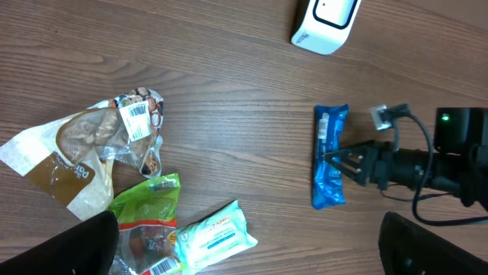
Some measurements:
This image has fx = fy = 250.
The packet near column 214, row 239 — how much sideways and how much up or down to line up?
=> left by 4.9 cm, down by 25.2 cm
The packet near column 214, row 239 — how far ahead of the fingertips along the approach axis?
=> about 21.7 cm
